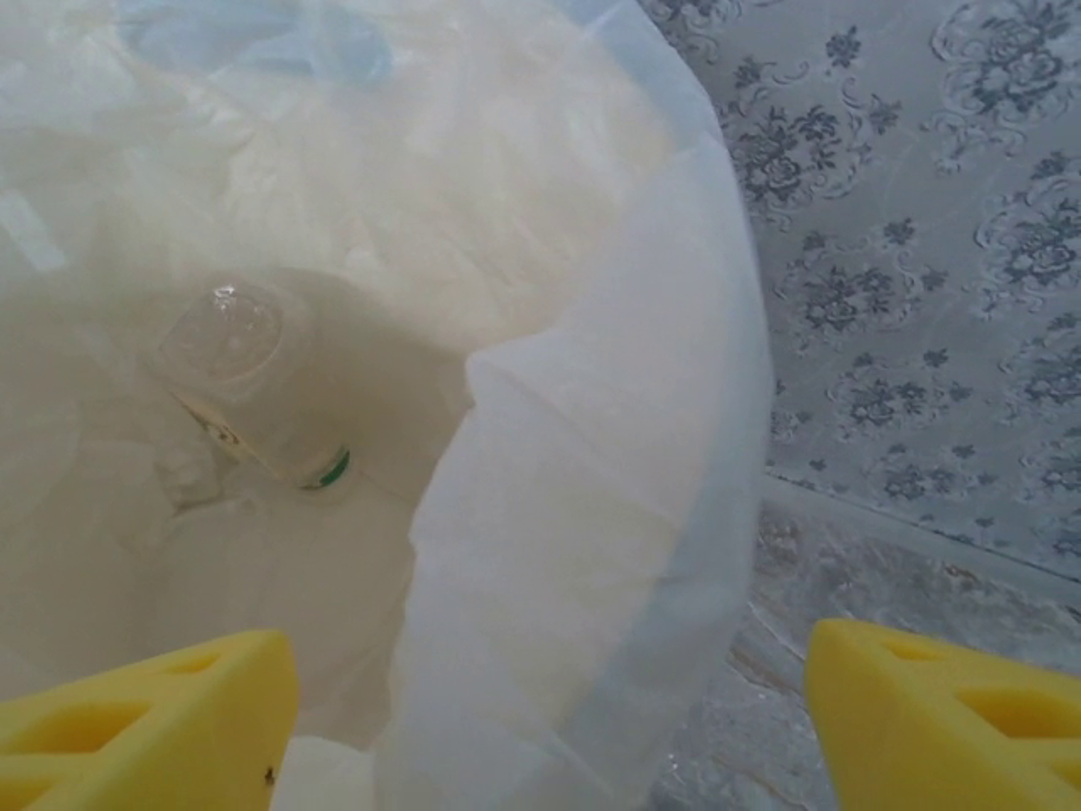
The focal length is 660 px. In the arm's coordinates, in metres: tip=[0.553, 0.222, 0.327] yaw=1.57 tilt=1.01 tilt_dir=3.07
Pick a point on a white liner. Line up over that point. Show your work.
White liner: pixel (573, 506)
Spot straight below the gripper: (549, 657)
Error right in the picture ≈ 0.004 m
Error up in the picture ≈ 0.024 m
Picture right, in the arm's axes = (cos(yaw), sin(yaw)) = (cos(1.57), sin(1.57)) = (0.001, 1.000)
Picture up, in the arm's axes = (-sin(yaw), cos(yaw)) = (-1.000, 0.001)
Move = error right × picture right + error up × picture up = 0.004 × (0.001, 1.000) + 0.024 × (-1.000, 0.001) = (-0.024, 0.004) m
New position = tip + move = (0.553, 0.222) + (-0.024, 0.004) = (0.529, 0.226) m
Length of the move = √((-0.024)² + 0.004²) = 0.024 m
Lined up to begin with (within 0.02 m)? 0.024 ≥ 0.02, so no
